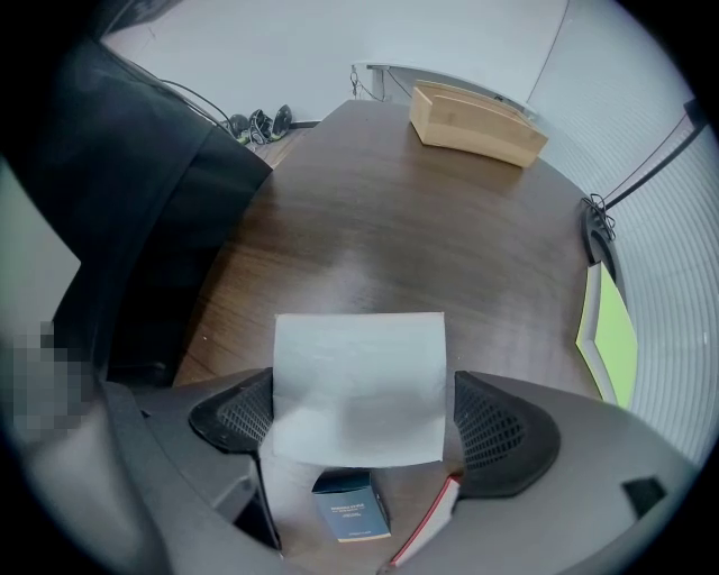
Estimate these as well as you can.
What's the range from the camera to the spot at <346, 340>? 0.081 meters.
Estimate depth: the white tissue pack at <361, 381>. 0.077 meters.
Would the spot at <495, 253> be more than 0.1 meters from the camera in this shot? Yes.
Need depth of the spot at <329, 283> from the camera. 0.153 meters.
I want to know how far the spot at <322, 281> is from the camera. 0.153 meters.
